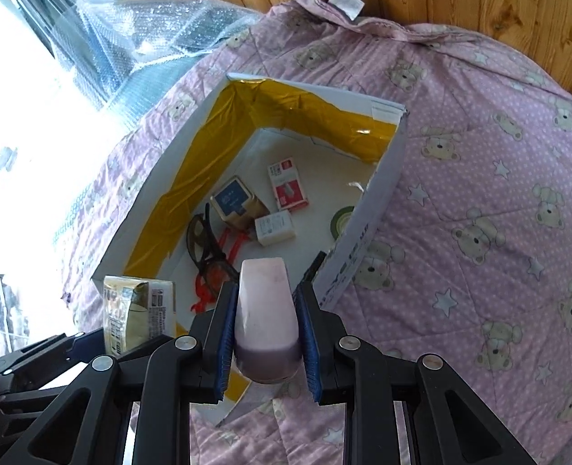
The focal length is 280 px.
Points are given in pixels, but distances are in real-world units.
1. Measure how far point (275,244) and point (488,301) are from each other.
Around 10.4 inches
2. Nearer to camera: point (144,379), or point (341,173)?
Point (144,379)
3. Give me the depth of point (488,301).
Around 9.3 inches
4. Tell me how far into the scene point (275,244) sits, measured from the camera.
Around 13.3 inches
